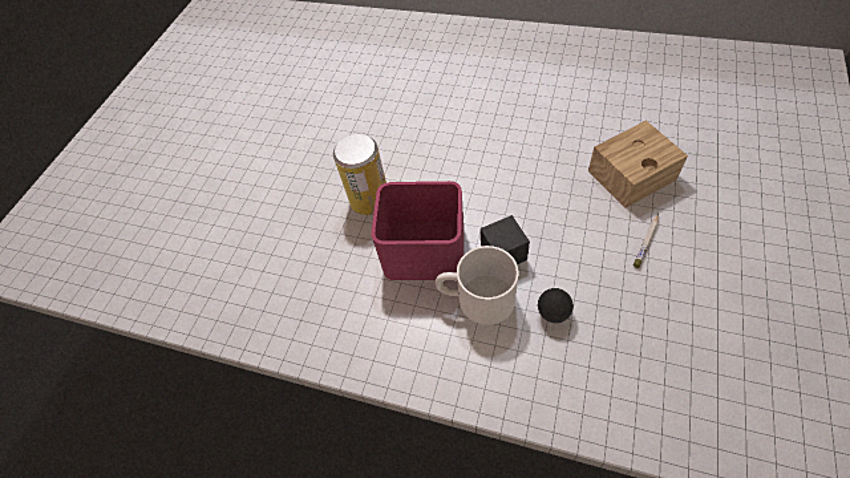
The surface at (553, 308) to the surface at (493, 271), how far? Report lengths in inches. Approximately 4.1 inches.
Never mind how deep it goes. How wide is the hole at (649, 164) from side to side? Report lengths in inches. Approximately 0.9 inches.
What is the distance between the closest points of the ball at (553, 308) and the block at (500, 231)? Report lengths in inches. Approximately 2.6 inches.
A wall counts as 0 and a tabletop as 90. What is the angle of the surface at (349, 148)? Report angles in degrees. Approximately 90°.
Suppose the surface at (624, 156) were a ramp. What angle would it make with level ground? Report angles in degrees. Approximately 0°.
